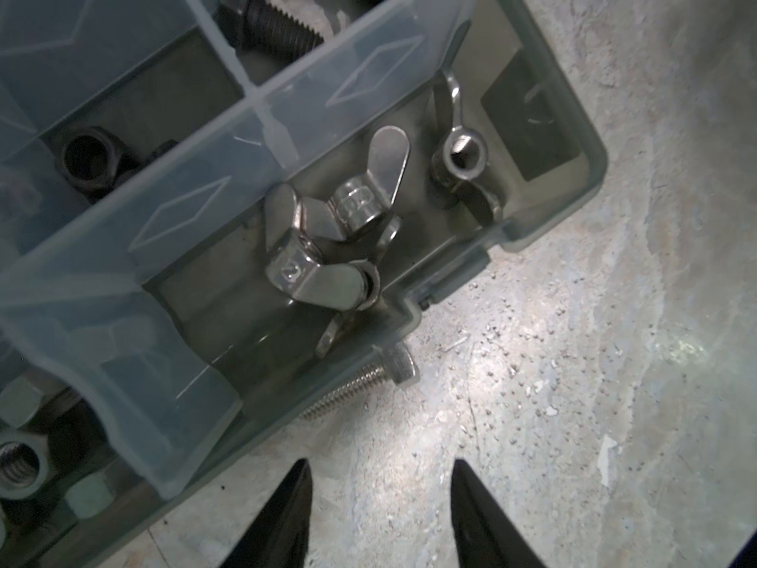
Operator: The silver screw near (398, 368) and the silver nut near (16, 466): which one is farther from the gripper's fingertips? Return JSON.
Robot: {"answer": "silver nut"}
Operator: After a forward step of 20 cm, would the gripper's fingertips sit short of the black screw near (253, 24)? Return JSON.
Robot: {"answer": false}
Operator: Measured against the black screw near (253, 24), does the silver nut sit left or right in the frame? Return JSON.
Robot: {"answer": "left"}
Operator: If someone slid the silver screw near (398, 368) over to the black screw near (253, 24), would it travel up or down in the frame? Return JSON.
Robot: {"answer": "up"}
